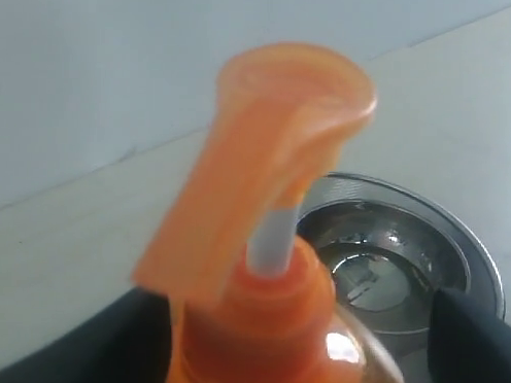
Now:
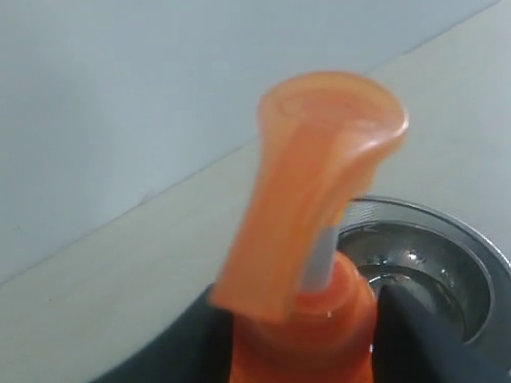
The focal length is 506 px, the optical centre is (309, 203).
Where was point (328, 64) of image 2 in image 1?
[330, 44]
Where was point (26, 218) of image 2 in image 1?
[1, 155]
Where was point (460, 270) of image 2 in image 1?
[438, 257]
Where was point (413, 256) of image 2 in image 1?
[394, 239]
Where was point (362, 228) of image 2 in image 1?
[345, 204]
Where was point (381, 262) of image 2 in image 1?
[361, 240]
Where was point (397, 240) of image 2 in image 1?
[379, 221]
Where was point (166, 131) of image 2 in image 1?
[157, 86]
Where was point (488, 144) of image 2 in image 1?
[479, 144]
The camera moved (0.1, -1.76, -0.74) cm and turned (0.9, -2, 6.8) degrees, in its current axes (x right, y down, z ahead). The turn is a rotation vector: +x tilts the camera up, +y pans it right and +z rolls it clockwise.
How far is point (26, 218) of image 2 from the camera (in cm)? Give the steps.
In image 1: (1, 155)
Lens distortion: small
Without the rotation = (1, 155) rotated by (-0.9, 2, -6.8) degrees = (22, 199)
Disparity in y = 199 - 218 = -19 px
Pixels from centre = 199 - 203 = -4 px
Depth = (focal length × move down - pixels from centre × move ahead) / disparity = (506 × (-1.76) - (-4) × (-0.74)) / (-19) = (-890.56 - 2.96) / (-19) = -893.52 / (-19) = 47.0 cm
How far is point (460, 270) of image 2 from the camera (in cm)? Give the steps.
In image 1: (438, 257)
Lens distortion: small
Without the rotation = (438, 257) rotated by (-0.9, 2, -6.8) degrees = (463, 249)
Disparity in y = 249 - 270 = -21 px
Pixels from centre = 249 - 203 = 46 px
Depth = (focal length × move down - pixels from centre × move ahead) / disparity = (506 × (-1.76) - 46 × (-0.74)) / (-21) = (-890.56 - (-34.04)) / (-21) = -856.52 / (-21) = 40.8 cm
